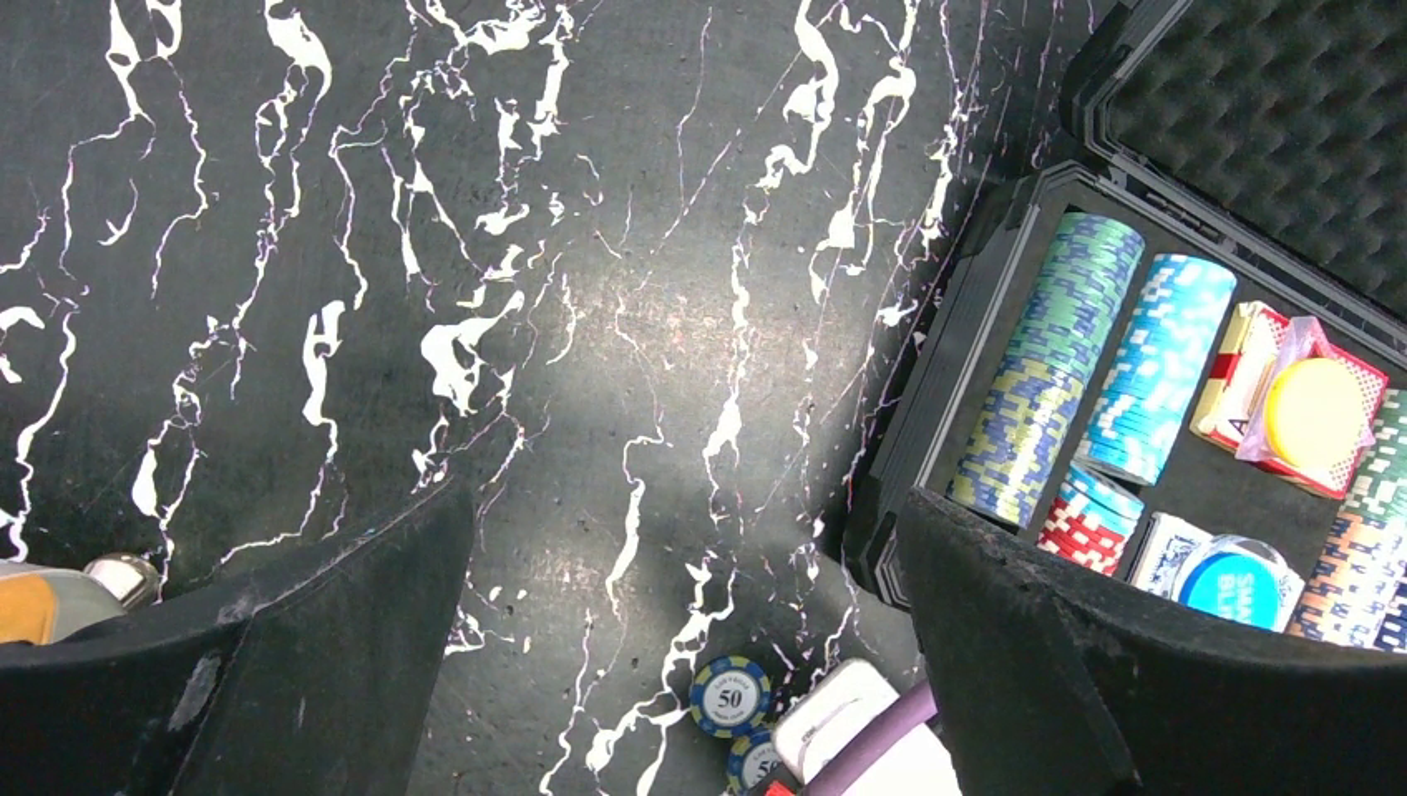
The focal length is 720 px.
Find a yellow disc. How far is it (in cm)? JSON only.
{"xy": [1316, 397], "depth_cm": 31.4}
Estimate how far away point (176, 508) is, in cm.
29.0
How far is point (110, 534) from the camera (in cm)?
28.6
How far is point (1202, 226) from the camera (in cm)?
32.3
